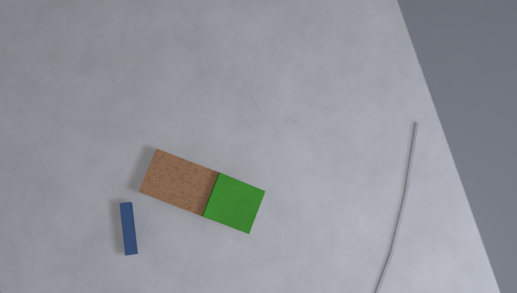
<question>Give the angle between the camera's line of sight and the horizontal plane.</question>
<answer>82°</answer>
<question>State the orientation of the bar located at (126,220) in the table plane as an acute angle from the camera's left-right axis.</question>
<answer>82°</answer>
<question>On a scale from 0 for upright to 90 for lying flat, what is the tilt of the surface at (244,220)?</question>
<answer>67°</answer>
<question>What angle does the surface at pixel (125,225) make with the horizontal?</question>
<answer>0°</answer>
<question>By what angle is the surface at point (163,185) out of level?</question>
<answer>0°</answer>
